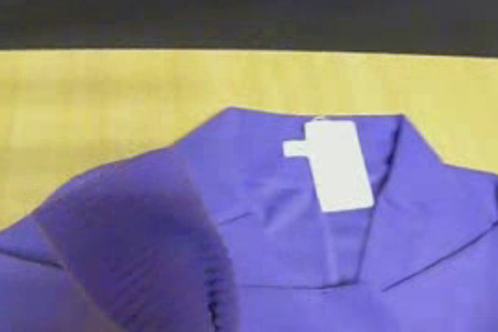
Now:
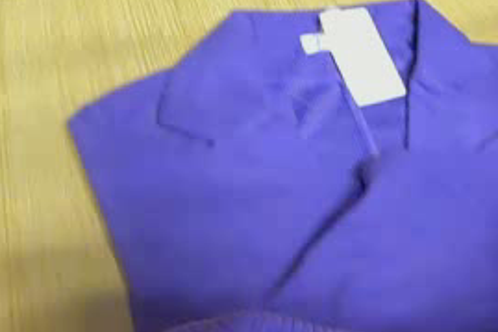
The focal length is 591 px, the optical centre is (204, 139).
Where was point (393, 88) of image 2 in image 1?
[361, 199]
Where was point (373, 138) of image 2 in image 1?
[332, 243]
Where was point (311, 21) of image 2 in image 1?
[297, 127]
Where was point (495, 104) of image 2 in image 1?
[455, 226]
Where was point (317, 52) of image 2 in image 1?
[296, 157]
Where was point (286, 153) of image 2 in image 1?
[248, 247]
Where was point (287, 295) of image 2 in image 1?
out of view
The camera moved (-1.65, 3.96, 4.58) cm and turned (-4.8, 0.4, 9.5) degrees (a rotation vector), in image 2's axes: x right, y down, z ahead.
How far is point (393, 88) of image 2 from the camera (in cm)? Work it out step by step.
Same point in image 1: (361, 199)
Lens distortion: too large to triangulate
Depth ≈ 47.6 cm
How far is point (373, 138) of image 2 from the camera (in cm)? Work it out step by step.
Same point in image 1: (332, 243)
Lens distortion: too large to triangulate
Depth ≈ 44.8 cm
